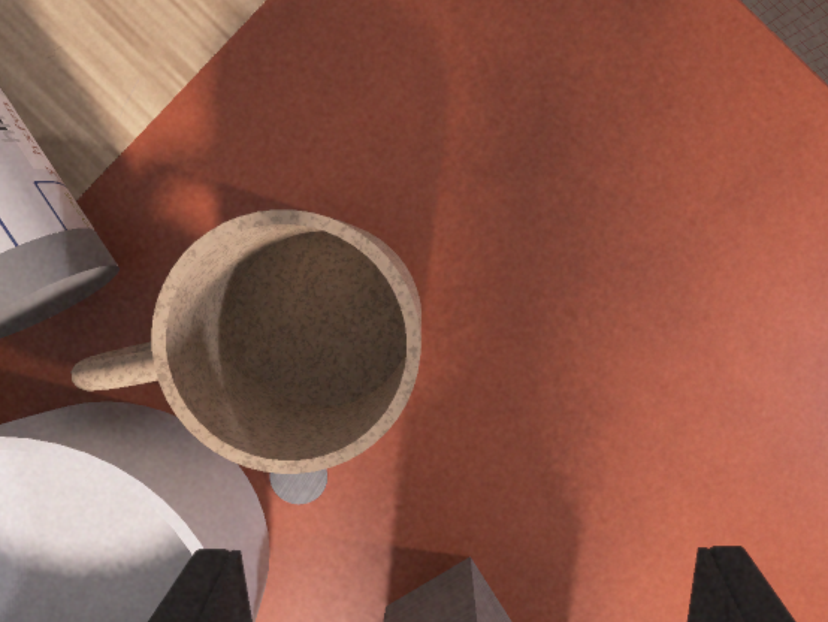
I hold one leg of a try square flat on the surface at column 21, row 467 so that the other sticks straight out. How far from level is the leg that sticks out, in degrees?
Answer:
90°.
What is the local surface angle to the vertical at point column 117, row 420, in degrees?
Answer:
5°.
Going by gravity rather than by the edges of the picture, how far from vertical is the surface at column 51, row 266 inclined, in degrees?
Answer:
45°.
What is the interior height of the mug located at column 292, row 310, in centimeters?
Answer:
6.4 cm.
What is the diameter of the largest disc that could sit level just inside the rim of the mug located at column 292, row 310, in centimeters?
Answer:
7.1 cm.
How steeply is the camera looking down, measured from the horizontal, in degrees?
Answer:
84°.
